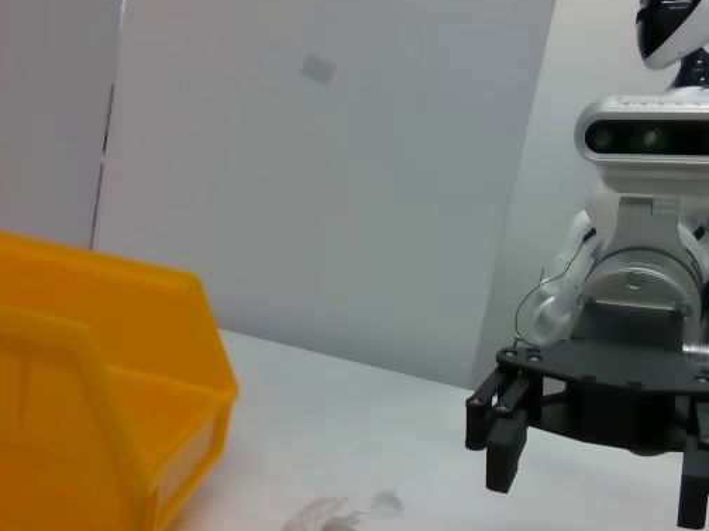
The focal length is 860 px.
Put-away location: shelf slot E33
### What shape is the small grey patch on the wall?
Roughly square

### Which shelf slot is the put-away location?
Slot E33

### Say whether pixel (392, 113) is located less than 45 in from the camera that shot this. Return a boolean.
true

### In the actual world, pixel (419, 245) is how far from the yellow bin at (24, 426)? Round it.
Around 20 in, point to point.

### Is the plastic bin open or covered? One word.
Open

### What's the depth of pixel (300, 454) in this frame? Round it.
22 in from the camera.

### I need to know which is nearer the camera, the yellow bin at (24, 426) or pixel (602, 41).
I'd say the yellow bin at (24, 426).

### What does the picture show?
A yellow plastic bin sits on a white surface at the left, with a robot arm carrying a camera and a black gripper at the right, in front of pale grey panels.

